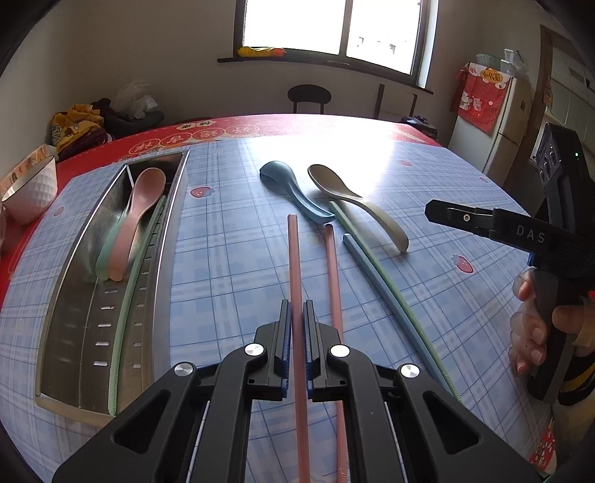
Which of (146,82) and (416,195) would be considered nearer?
(416,195)

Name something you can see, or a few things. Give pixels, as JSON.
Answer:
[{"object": "steel tray", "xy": [164, 268]}]

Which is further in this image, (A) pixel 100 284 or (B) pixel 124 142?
(B) pixel 124 142

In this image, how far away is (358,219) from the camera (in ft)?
0.760

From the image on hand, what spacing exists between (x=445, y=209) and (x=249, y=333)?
0.551 feet

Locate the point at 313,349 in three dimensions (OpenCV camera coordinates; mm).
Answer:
(7, 38, 80)

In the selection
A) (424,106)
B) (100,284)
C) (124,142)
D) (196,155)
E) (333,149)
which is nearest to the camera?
(100,284)

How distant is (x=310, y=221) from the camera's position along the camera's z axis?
0.221m

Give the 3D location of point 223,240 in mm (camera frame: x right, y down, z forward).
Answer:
(-63, -6, 194)

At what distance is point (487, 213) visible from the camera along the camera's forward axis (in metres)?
0.112

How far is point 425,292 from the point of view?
0.170 meters

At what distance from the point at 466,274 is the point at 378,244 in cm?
10.4

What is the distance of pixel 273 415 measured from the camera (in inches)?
3.98

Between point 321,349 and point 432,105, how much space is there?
6.754 ft

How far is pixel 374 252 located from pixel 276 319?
0.108 m

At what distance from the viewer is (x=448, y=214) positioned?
0.479 feet

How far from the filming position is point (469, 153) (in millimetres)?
1306

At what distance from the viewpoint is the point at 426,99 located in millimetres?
1301
